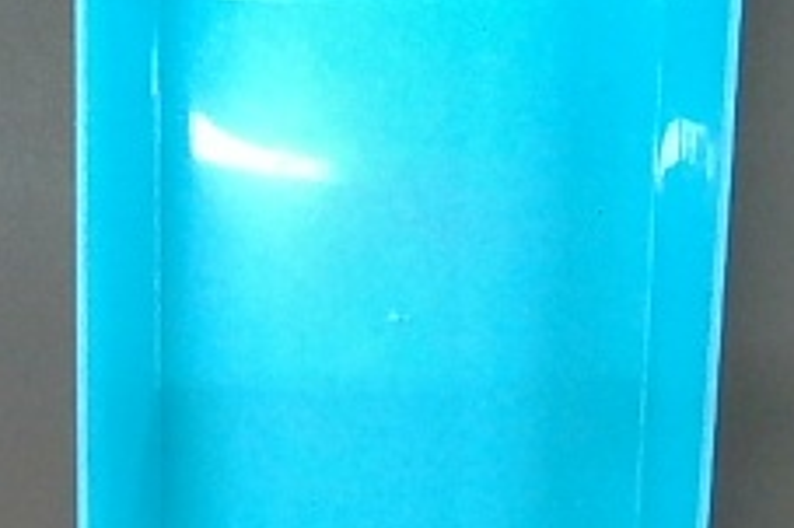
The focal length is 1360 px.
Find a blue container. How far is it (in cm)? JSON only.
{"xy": [410, 138], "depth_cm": 59.3}
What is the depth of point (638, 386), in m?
0.604
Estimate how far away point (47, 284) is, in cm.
61.3
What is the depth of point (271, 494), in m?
0.622
